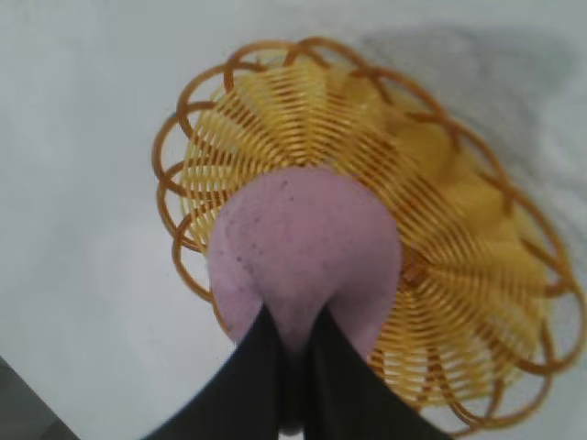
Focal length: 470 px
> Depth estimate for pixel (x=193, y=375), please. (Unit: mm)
roughly 279 millimeters
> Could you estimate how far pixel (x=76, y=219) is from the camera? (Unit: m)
roughly 0.291 meters
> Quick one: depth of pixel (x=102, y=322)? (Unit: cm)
roughly 29.8 centimeters
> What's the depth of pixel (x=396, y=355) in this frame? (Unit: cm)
roughly 20.0 centimeters
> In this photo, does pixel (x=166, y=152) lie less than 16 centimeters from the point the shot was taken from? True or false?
false
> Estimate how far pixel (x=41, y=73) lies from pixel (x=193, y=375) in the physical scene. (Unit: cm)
roughly 19.9 centimeters
